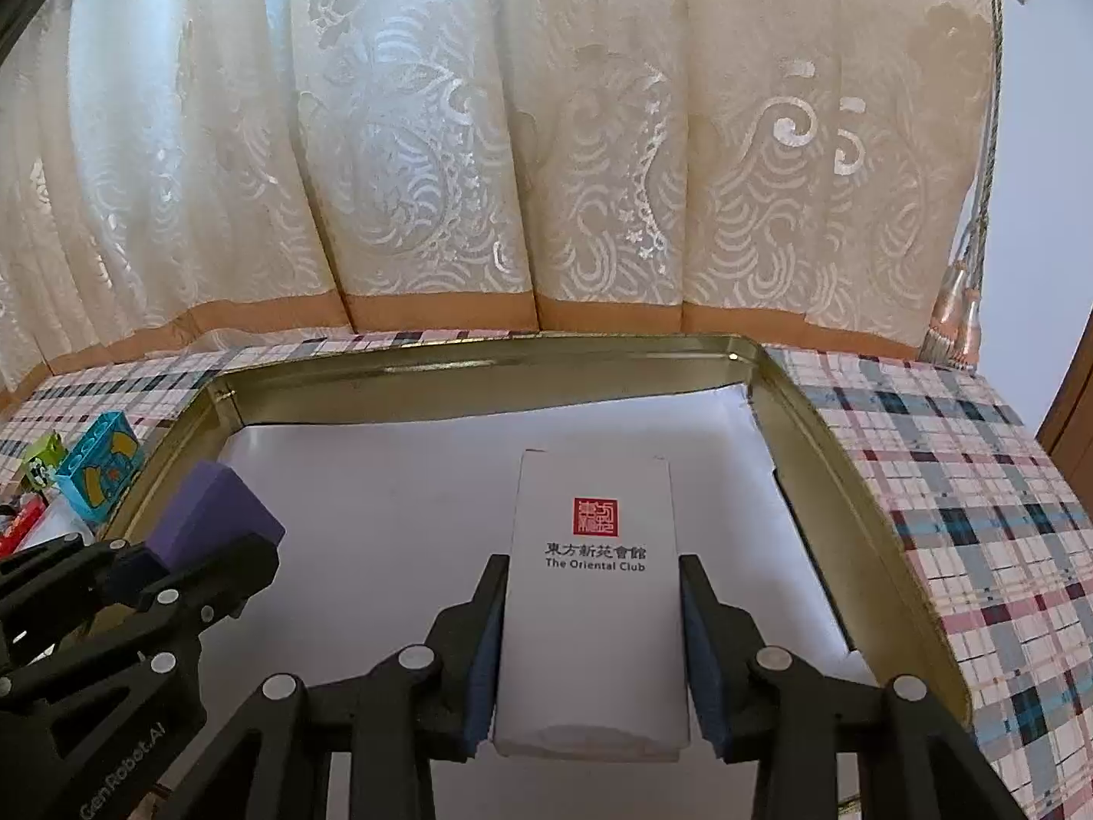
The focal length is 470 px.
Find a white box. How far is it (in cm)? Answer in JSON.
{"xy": [591, 650], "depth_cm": 9.4}
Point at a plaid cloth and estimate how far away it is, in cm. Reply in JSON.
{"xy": [893, 418], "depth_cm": 25.6}
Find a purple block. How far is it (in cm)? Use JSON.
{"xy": [212, 508], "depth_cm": 10.6}
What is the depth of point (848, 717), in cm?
6.3
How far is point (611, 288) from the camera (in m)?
0.292
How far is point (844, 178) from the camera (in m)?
0.219
